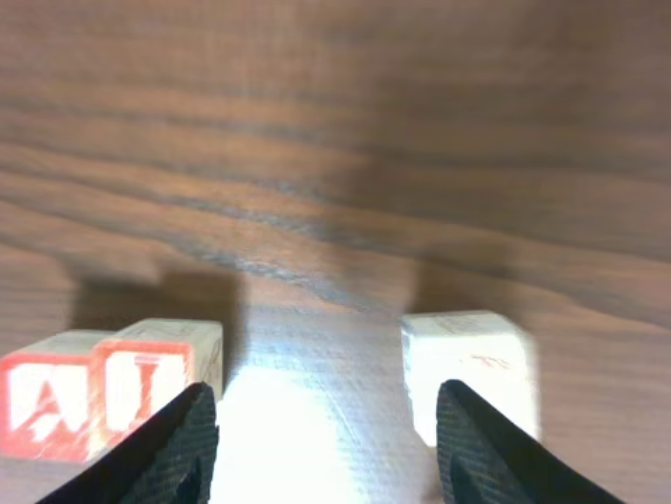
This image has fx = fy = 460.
By how much should the gripper move forward to bring its tips level with the cube seen at <42, 391>? -> That'd be 3 centimetres.
